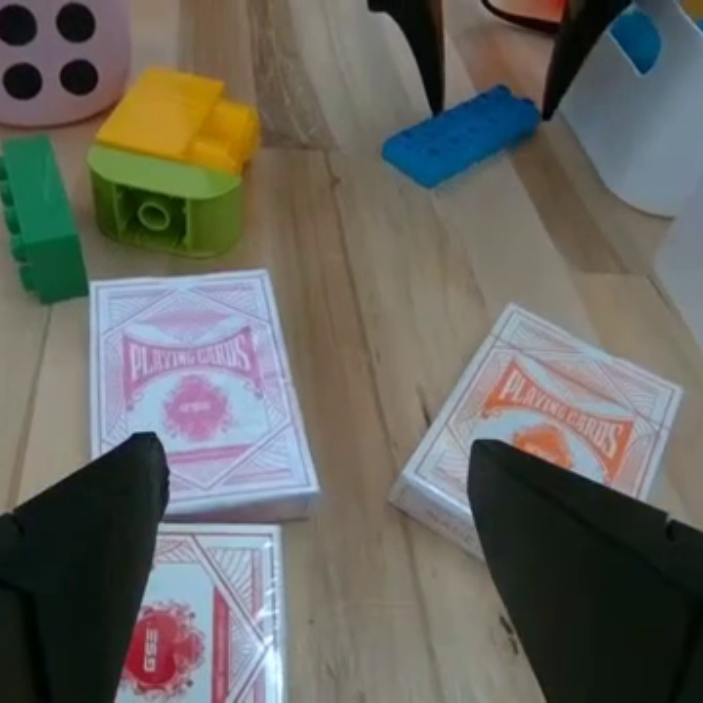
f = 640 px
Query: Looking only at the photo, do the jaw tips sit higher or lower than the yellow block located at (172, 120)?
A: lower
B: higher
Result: A
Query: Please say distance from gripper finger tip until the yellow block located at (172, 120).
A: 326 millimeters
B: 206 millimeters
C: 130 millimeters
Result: B
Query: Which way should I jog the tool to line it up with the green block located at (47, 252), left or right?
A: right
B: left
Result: B
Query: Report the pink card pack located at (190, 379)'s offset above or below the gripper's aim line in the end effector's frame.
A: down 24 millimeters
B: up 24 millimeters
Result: A
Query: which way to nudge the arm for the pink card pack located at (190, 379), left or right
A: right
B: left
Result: B
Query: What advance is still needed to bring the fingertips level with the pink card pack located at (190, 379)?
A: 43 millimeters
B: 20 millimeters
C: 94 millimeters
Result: C
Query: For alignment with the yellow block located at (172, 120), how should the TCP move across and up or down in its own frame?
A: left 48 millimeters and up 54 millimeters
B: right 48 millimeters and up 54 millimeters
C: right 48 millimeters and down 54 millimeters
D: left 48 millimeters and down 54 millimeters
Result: A
